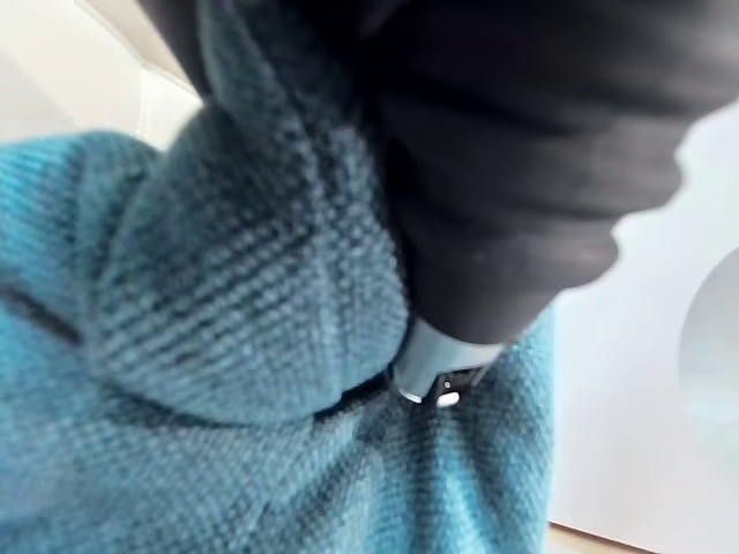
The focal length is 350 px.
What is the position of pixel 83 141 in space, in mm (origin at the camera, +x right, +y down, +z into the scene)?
(-56, -28, 66)

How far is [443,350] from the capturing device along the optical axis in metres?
0.075

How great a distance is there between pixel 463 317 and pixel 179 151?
58 mm

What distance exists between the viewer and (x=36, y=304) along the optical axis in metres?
0.061

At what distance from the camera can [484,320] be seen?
0.216ft

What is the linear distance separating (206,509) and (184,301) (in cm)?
4.3

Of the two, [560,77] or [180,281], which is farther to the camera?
[180,281]

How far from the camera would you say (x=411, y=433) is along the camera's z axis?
0.088 metres

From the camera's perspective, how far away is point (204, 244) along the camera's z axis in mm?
60

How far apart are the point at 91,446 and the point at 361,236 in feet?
0.206

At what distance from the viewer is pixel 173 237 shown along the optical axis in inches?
2.37

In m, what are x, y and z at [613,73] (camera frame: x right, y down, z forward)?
(0.025, -0.023, 0.037)

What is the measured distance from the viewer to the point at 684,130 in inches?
1.72

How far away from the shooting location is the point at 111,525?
0.066 m

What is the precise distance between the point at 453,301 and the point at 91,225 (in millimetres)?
66

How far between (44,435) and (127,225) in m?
0.041

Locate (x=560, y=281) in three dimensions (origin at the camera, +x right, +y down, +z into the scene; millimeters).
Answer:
(30, -1, 58)

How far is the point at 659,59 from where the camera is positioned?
36mm

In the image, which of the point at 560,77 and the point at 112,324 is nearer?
the point at 560,77
